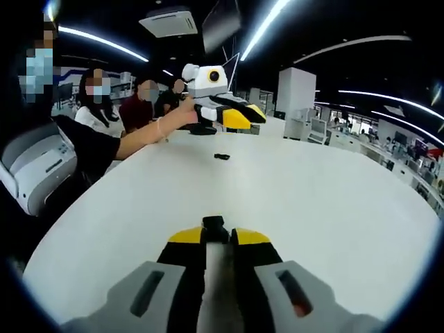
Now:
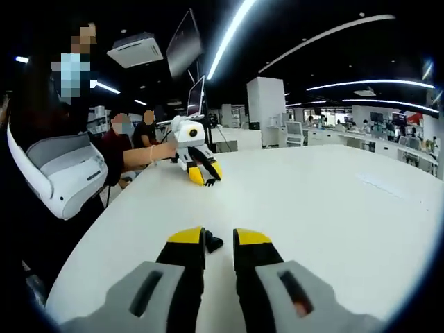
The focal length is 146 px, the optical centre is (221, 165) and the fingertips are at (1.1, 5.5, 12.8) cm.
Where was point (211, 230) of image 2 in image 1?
[220, 214]
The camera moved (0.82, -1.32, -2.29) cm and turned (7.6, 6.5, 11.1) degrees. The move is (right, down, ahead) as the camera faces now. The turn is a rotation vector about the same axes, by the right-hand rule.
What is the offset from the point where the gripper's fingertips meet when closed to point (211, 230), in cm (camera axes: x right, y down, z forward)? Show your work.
Match in image 1: (220, 214)
Lens distortion: small
Without the rotation = (220, 214) rotated by (-7.6, -6.5, -11.1) degrees = (215, 238)
Disparity in y = 238 − 230 = 8 px, too small to triangulate
Estimated depth ≈ 17.2 cm
Right of the camera ≈ -1.3 cm
Down from the camera ≈ 8.3 cm
From the fingertips = (right, down, depth) − fingertips = (-1.3, 8.3, 17.2) − (1.1, 5.5, 12.8) = (-2.4, 2.8, 4.4) cm
If I closed now, would that point be between the fingertips? no
